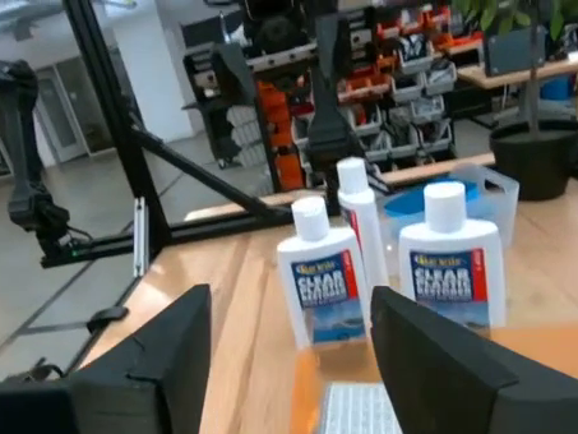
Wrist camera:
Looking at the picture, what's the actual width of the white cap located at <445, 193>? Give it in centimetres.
2.5 cm.
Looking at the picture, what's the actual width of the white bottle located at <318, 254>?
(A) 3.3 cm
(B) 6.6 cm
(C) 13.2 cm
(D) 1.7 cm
(B) 6.6 cm
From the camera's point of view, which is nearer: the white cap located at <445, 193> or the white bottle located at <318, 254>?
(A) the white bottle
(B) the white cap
(B) the white cap
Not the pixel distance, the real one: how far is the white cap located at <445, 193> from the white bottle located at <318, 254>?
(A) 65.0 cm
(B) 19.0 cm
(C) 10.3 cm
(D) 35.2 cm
(C) 10.3 cm
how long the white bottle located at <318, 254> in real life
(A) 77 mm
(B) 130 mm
(B) 130 mm
